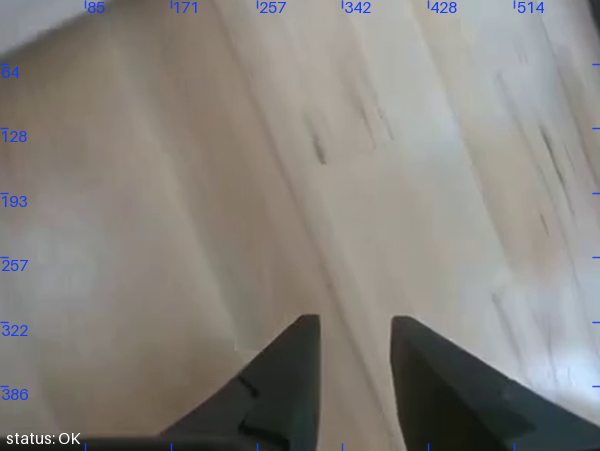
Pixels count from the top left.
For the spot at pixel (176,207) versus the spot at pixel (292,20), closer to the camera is the spot at pixel (176,207).
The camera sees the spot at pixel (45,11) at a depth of 0.111 meters.
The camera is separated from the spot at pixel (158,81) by 0.124 meters.
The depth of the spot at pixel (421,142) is 0.185 meters.
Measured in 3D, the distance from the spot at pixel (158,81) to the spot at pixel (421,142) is 0.100 meters.
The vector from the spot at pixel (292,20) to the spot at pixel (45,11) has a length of 0.072 meters.
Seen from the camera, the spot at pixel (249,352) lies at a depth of 0.122 meters.
